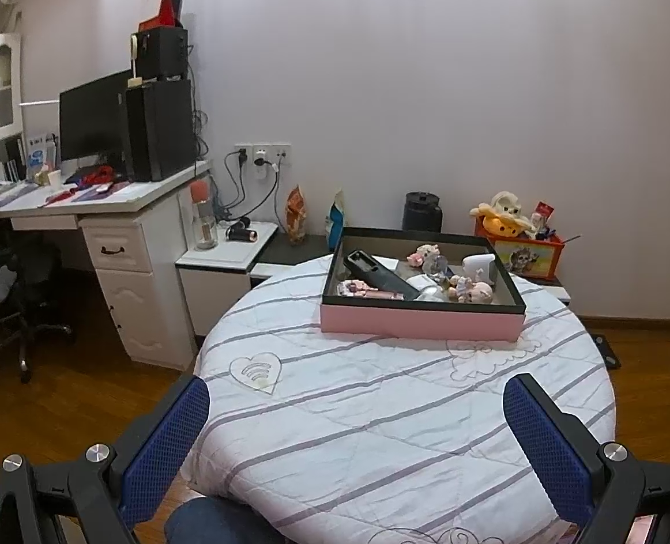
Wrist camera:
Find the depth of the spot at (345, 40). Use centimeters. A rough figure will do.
I'd estimate 116 cm.

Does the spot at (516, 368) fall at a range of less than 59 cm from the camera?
yes

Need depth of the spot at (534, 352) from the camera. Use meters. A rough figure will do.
The depth is 0.44 m.

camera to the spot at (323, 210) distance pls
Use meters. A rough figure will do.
Looks like 1.51 m.

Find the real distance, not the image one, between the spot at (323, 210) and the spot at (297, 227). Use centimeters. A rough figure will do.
Around 15 cm.

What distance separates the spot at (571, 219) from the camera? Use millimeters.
Close to 1332 mm.

